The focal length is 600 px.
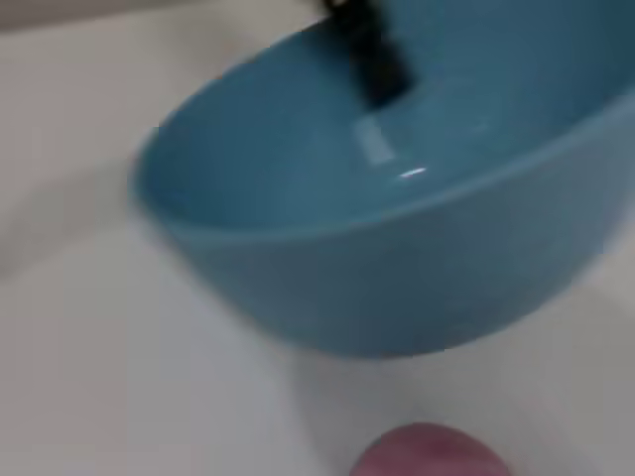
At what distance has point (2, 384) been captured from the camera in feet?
0.888

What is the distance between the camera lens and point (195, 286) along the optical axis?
1.022ft

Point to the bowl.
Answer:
(398, 199)

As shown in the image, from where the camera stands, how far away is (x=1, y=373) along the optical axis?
0.275 meters

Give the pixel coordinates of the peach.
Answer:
[427, 456]

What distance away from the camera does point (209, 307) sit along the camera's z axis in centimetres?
30.0
